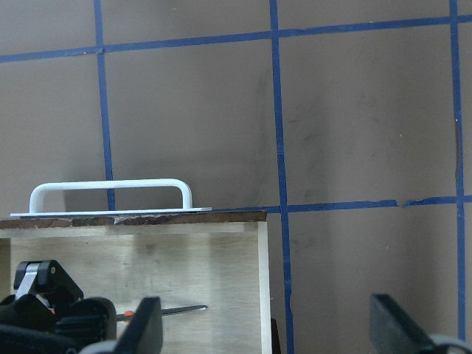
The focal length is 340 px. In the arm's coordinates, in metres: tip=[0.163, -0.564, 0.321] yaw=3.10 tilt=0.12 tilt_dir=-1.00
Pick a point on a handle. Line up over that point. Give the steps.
Handle: at (37, 199)
Going straight down, the gripper lands at: (262, 239)
Error right in the picture ≈ -0.232 m
Error up in the picture ≈ 0.039 m
Picture right, in the arm's axes = (cos(yaw), sin(yaw)) = (cos(3.10), sin(3.10)) = (-0.999, 0.042)
Picture up, in the arm's axes = (-sin(yaw), cos(yaw)) = (-0.042, -0.999)
Move = error right × picture right + error up × picture up = -0.232 × (-0.999, 0.042) + 0.039 × (-0.042, -0.999) = (0.230, -0.049) m
Goal = tip + move = (0.163, -0.564) + (0.230, -0.049) = (0.393, -0.613) m
Length of the move = √(0.230² + (-0.049)²) = 0.235 m
Lined up already (within 0.02 m)? 0.235 ≥ 0.02, so no
